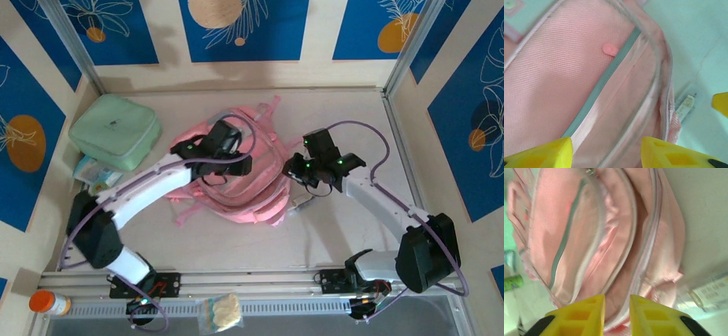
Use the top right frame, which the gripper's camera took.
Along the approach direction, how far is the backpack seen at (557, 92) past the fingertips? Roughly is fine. 9 centimetres.
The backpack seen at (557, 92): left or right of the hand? Left.
